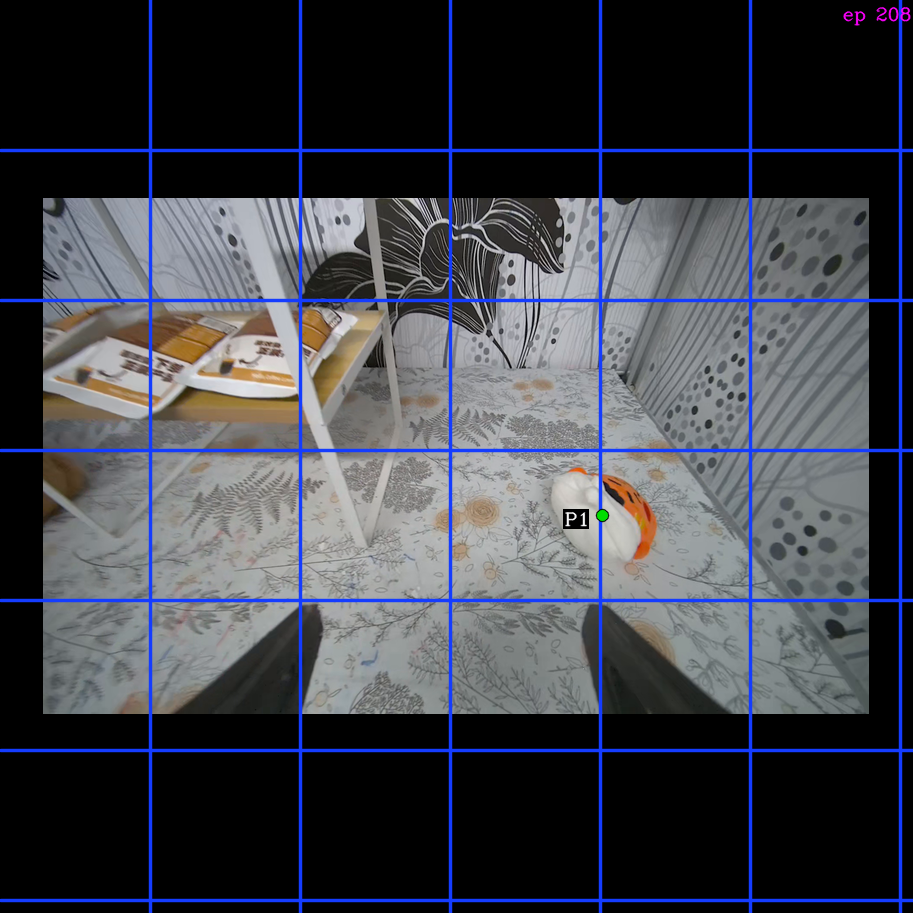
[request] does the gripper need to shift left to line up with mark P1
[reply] No.
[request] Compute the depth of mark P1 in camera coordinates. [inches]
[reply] 10.0
